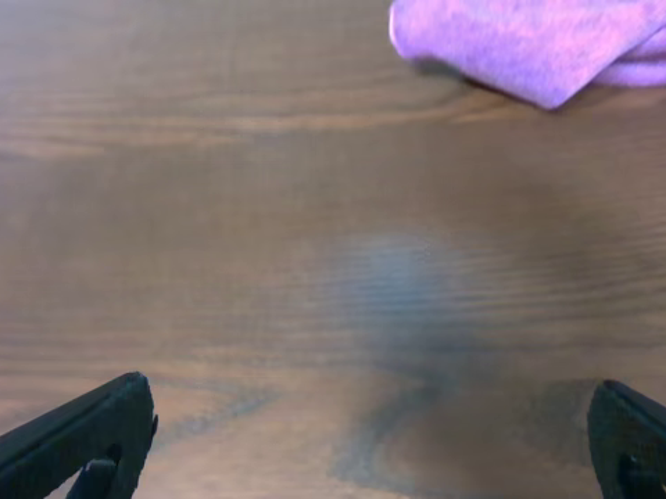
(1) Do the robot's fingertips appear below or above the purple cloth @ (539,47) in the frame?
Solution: below
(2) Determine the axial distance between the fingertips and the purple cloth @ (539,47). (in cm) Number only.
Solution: 22.2
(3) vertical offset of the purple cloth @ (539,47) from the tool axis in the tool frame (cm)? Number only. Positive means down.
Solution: -6.9
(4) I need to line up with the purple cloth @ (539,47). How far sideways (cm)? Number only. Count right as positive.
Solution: 10.2
